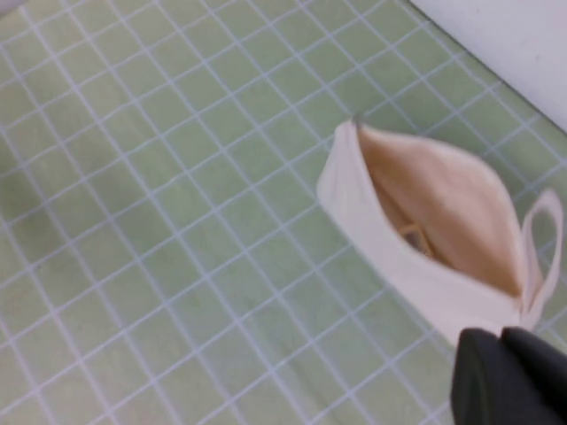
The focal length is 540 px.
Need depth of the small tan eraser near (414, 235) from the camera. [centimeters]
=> Roughly 46.1 centimeters.
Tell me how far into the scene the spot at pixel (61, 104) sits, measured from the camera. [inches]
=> Roughly 22.2 inches.
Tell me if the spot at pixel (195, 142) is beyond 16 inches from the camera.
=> Yes.
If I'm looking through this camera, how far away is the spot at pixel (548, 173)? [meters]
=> Roughly 0.510 meters.
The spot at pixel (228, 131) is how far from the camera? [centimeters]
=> Roughly 54.4 centimeters.
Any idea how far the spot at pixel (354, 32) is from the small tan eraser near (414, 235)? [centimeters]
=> Roughly 25.2 centimeters.
